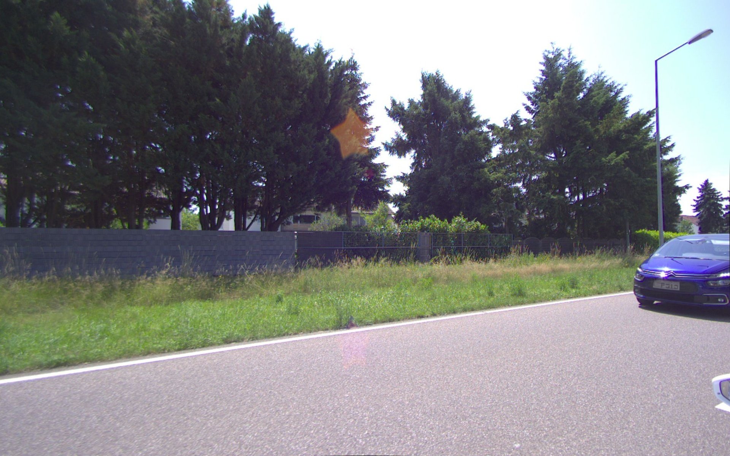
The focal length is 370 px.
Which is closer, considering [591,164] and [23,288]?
[23,288]

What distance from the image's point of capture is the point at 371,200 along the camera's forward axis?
2407 cm

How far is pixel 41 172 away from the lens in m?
10.5

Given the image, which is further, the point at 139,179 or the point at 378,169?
the point at 378,169

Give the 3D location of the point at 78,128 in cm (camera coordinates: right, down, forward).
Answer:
(-802, -273, 1037)

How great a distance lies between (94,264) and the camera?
528 inches

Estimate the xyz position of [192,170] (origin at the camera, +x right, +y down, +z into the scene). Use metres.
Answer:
(-6.00, -2.00, 12.82)

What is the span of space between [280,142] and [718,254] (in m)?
12.8

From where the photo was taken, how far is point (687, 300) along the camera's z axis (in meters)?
8.60

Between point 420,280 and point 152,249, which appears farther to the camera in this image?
point 152,249

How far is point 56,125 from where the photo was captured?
34.0 feet

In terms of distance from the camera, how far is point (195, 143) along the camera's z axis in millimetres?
12681

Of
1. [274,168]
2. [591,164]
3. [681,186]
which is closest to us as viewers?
[274,168]

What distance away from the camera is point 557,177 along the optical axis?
27112mm

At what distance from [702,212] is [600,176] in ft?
197

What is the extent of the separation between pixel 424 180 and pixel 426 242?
38.4ft

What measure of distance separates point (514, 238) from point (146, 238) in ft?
71.3

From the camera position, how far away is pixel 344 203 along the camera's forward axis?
23738 millimetres

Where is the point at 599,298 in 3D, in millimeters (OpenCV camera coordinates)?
(5501, 1549, 8882)

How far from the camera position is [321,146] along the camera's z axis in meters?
15.4

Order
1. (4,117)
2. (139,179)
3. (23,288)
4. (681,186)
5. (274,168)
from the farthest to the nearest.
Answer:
1. (681,186)
2. (139,179)
3. (274,168)
4. (4,117)
5. (23,288)

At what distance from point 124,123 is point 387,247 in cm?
1280

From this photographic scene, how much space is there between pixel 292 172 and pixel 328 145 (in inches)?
78.6
